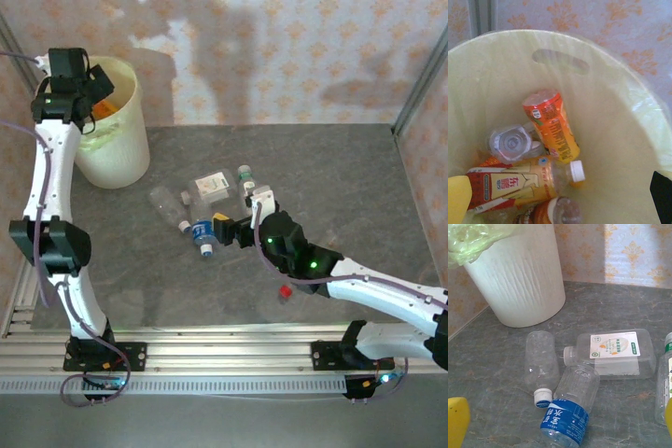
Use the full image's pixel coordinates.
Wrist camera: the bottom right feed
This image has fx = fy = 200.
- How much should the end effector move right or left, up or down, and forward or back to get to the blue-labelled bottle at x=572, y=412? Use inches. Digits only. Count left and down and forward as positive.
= -0.3, 5.9, 5.2
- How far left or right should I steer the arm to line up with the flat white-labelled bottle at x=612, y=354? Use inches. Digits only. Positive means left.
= -3.2
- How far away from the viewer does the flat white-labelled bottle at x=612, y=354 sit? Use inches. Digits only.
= 13.7
